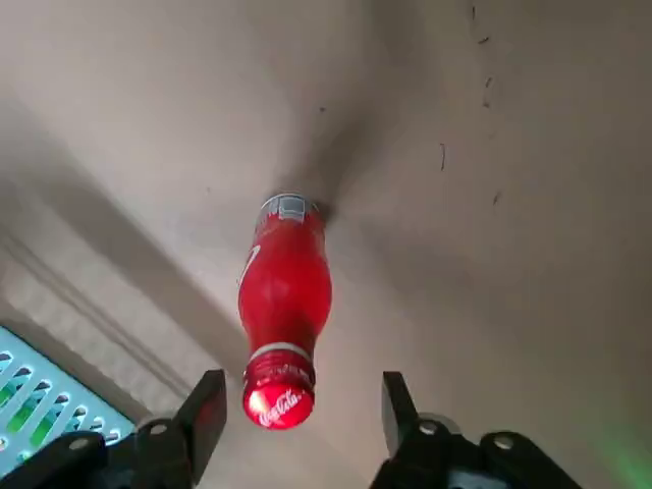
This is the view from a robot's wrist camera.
Planning a pinch grasp: is the red cap at (278, 403) narrower than the 2.1 inches finger gap? -> yes
How much distance separates the camera from the red cap at (278, 403)? -> 5.8 inches
